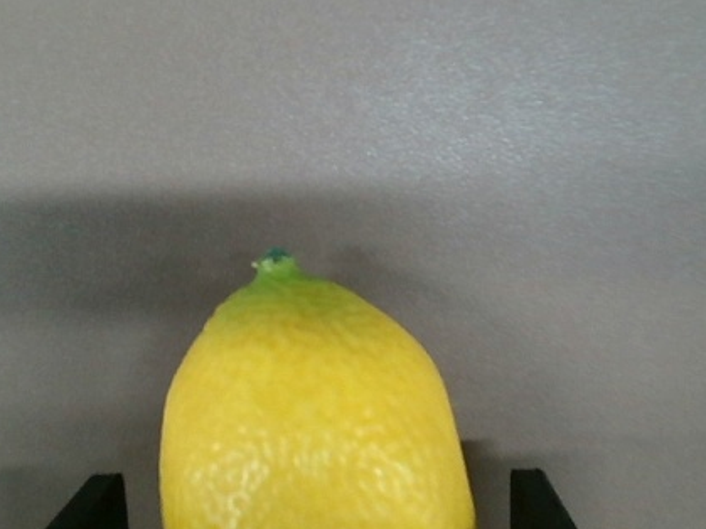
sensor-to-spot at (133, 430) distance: 6.4 in
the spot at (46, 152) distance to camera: 6.1 in
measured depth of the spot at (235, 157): 6.1 in
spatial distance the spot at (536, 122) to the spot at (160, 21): 3.6 in
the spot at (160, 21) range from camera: 5.9 in
